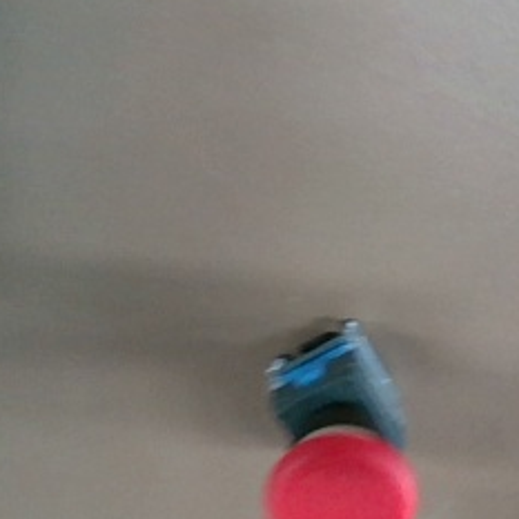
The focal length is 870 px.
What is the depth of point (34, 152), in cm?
26.3
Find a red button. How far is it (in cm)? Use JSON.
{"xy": [341, 493], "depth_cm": 21.8}
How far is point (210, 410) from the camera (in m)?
0.291
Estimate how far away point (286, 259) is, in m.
0.276
